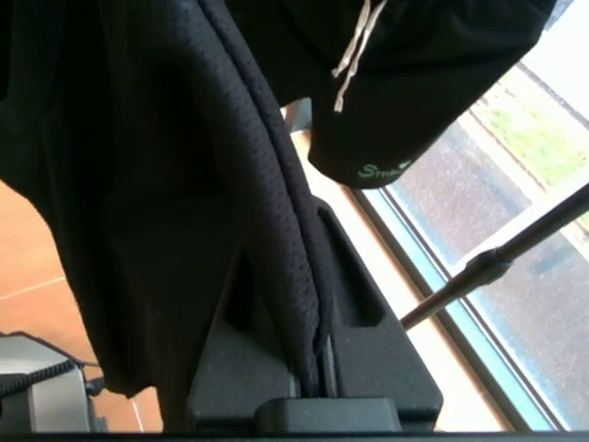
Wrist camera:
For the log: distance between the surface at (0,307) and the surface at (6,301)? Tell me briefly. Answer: Best guess: 0.8 inches.
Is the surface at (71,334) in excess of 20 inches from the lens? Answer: Yes
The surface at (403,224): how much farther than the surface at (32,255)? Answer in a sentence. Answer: The surface at (403,224) sits 17.8 inches further back.
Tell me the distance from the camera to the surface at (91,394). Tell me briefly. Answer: Looks like 31.7 inches.
